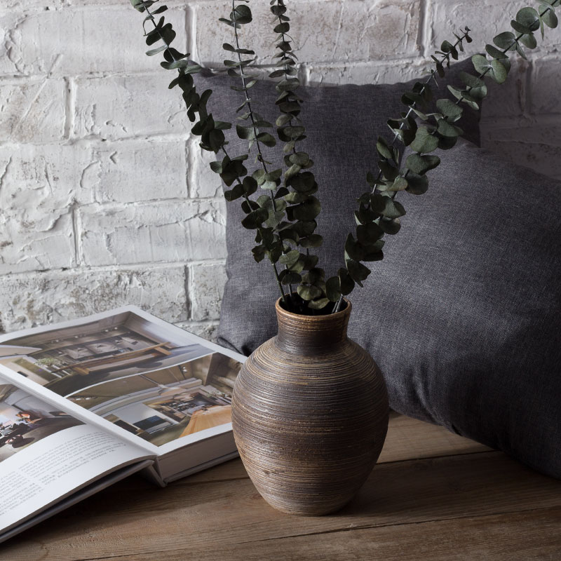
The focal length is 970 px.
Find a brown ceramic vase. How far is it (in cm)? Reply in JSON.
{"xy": [310, 414], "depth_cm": 96.9}
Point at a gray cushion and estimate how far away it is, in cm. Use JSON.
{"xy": [332, 170], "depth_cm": 129.8}
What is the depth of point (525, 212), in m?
1.136
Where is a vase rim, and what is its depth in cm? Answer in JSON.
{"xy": [313, 318], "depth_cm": 98.3}
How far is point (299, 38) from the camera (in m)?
1.461
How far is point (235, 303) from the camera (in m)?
1.326
